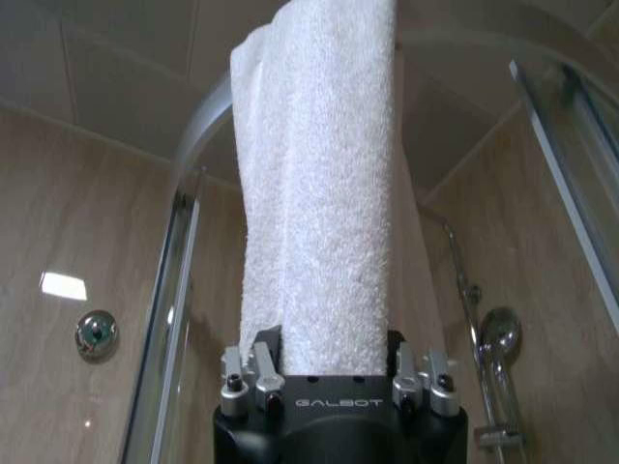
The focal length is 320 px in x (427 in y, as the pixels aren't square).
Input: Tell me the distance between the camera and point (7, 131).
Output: 88.0 cm
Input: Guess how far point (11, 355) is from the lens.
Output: 70.6 cm
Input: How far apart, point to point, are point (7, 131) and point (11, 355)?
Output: 48.7 cm
